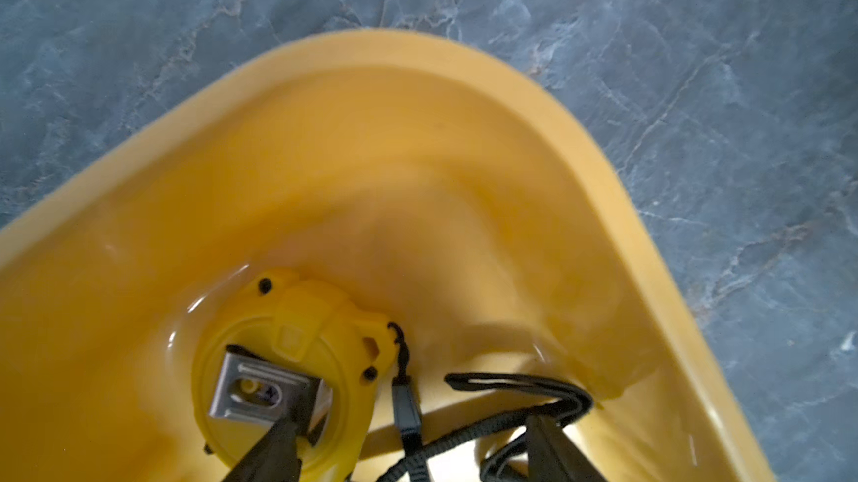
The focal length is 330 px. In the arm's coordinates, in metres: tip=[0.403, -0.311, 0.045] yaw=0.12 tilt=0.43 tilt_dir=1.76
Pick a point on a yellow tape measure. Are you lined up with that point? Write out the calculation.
Yellow tape measure: at (296, 335)
Spot straight below the gripper: (408, 396)
Error right in the image ≈ -0.034 m
Error up in the image ≈ 0.026 m
Image right, in the arm's axes = (cos(yaw), sin(yaw)) = (cos(0.12), sin(0.12)) = (0.993, 0.120)
Image up, in the arm's axes = (-sin(yaw), cos(yaw)) = (-0.120, 0.993)
Move = error right × image right + error up × image up = -0.034 × (0.993, 0.120) + 0.026 × (-0.120, 0.993) = (-0.037, 0.022) m
Goal = tip + move = (0.403, -0.311) + (-0.037, 0.022) = (0.366, -0.289) m
Distance to move = √((-0.037)² + 0.022²) = 0.043 m
Lined up (within 0.02 m)? 0.043 ≥ 0.02, so no
